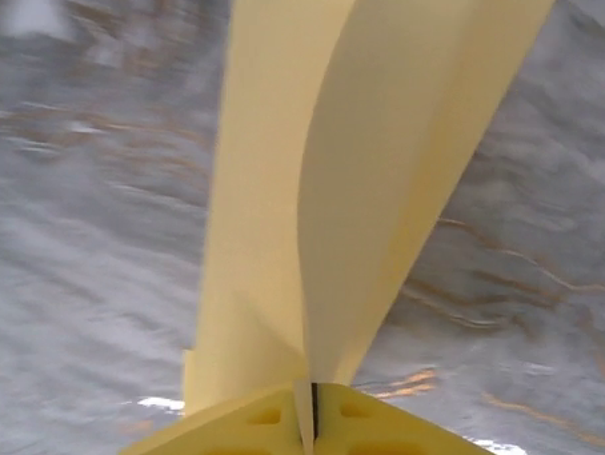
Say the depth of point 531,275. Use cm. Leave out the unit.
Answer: 13
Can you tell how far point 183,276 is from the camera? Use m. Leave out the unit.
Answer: 0.15
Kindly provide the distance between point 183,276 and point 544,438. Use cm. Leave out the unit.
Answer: 10
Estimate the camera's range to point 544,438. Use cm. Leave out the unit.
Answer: 13
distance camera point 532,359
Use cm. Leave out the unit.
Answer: 13
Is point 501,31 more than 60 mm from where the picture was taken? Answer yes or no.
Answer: yes
